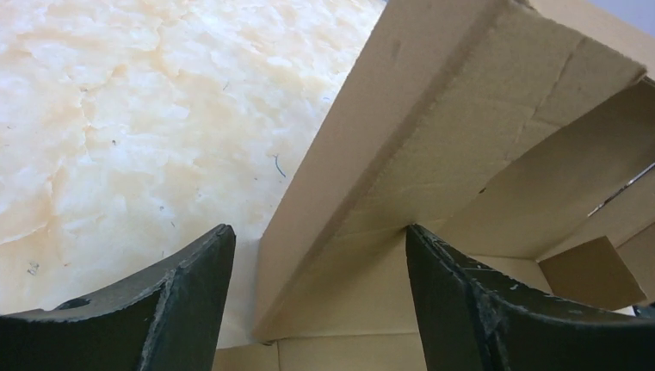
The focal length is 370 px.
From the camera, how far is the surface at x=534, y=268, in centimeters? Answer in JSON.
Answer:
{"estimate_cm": 30.6}
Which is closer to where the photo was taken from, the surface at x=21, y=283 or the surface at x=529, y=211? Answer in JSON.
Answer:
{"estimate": "surface at x=21, y=283"}
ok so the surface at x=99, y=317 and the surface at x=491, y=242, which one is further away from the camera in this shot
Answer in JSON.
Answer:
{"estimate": "surface at x=491, y=242"}
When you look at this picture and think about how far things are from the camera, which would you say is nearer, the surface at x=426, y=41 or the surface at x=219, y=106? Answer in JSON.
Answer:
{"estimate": "surface at x=426, y=41"}
